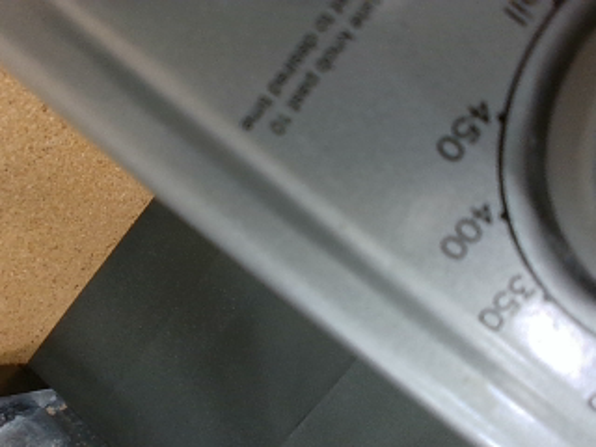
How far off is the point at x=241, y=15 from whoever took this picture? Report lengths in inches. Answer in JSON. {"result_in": 2.2}
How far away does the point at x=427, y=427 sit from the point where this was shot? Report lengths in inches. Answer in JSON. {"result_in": 15.9}
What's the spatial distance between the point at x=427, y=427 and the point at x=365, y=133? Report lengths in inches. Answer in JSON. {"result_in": 15.3}
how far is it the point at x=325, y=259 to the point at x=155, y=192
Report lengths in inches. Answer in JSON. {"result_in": 0.8}
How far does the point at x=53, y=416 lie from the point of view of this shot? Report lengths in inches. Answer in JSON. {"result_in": 16.9}
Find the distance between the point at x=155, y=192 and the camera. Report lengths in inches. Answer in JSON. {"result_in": 2.4}
